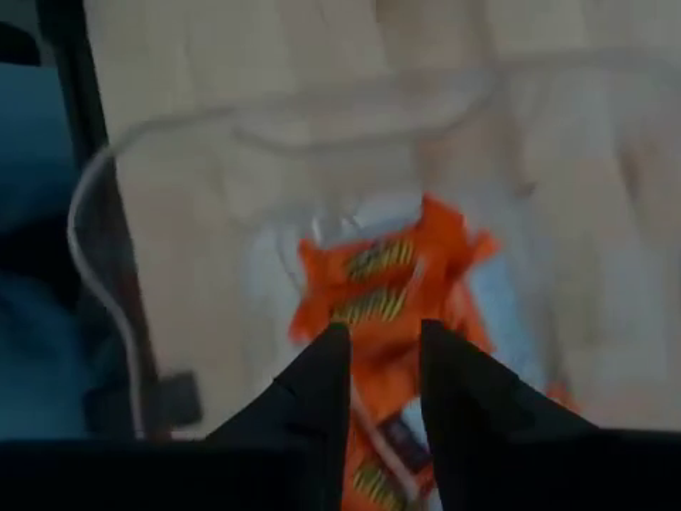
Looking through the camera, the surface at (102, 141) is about 9 inches away.
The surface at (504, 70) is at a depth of 9 inches.
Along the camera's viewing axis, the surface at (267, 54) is 9 inches out.
